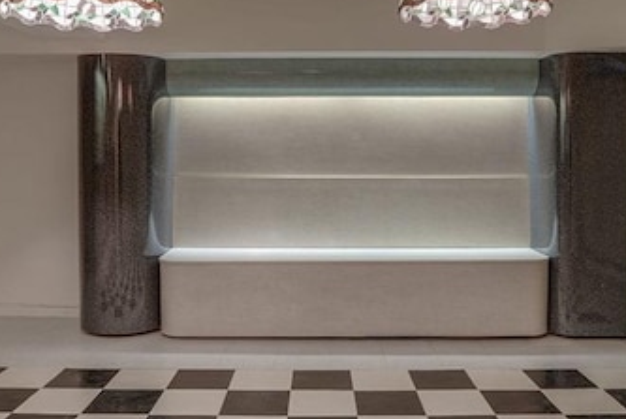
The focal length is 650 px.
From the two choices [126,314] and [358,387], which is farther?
[126,314]

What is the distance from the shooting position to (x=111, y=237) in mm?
5232

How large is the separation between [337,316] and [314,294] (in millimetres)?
256

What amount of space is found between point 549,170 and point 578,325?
1.28 meters

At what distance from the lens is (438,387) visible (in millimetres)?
4164

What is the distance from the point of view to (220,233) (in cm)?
585

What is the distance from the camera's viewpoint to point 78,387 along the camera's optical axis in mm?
4177

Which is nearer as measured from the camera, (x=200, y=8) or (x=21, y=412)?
(x=21, y=412)

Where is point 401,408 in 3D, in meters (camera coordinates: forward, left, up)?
(3.82, -0.51, -1.15)

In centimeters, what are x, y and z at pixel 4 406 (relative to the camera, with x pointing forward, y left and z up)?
(387, 180, -115)

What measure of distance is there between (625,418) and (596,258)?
1763 millimetres

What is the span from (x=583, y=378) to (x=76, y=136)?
4657mm

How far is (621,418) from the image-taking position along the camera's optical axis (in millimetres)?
3677

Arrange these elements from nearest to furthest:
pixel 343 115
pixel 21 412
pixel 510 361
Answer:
1. pixel 21 412
2. pixel 510 361
3. pixel 343 115

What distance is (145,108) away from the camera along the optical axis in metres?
5.28

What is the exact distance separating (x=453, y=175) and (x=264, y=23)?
2.13 m

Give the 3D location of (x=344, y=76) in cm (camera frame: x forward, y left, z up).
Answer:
(536, -27, 112)

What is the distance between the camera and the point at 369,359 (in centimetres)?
477

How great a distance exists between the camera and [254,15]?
5164 millimetres

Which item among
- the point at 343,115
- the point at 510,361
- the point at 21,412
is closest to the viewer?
the point at 21,412

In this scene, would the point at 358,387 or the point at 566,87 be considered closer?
the point at 358,387

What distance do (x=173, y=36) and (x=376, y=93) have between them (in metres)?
1.73

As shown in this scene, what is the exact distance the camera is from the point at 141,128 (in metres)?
5.27
